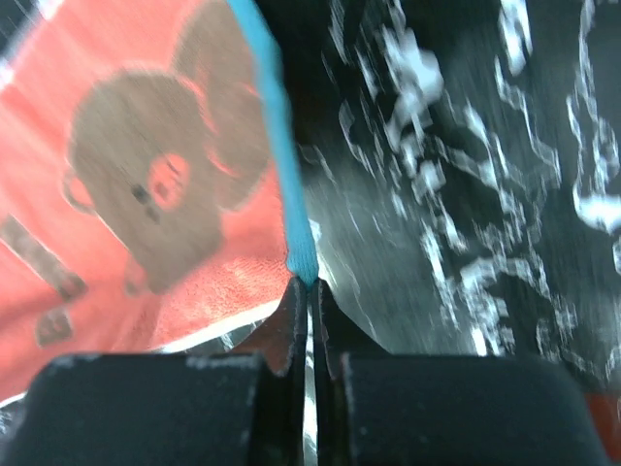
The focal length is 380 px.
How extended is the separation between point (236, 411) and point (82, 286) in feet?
1.085

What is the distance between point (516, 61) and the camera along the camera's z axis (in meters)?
0.196

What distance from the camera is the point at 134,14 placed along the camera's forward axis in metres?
0.214

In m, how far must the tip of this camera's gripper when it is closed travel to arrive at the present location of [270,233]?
0.104

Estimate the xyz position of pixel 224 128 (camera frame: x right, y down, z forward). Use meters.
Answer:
(-0.054, -0.065, 0.228)

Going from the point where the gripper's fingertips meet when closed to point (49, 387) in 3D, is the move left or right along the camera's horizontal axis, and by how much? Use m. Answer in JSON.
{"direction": "left", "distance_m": 0.021}

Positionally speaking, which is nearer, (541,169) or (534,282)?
(541,169)

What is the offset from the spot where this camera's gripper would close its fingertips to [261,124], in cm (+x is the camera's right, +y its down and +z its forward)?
(-2.9, -8.5, 7.4)

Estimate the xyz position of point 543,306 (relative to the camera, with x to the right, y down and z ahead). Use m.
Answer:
(0.158, 0.047, 0.258)

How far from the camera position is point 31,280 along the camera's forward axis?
317 mm

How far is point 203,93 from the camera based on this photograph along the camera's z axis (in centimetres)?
22.3

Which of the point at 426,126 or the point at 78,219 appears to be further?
the point at 78,219

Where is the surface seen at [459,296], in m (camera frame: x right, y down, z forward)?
(0.103, 0.042, 0.268)

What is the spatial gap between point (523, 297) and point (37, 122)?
13.80 inches

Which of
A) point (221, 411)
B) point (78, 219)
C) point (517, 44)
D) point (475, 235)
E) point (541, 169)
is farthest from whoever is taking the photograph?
point (78, 219)

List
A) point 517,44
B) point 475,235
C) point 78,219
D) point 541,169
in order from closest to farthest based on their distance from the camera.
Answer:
1. point 517,44
2. point 541,169
3. point 475,235
4. point 78,219

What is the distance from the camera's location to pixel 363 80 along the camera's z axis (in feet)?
0.706

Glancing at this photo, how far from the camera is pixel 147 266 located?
0.281 metres

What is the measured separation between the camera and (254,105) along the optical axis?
220 mm

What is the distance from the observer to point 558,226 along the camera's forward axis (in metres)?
0.231

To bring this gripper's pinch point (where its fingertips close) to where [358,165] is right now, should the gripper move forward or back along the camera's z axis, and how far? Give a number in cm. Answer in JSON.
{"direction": "forward", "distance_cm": 8.9}

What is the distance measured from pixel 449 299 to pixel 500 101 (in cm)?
13.5

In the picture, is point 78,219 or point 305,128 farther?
point 78,219

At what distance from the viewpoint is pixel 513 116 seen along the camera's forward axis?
20.8 cm

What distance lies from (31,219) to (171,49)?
17.7cm

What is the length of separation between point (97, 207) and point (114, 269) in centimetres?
5.1

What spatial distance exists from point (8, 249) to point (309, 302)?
1.012 feet
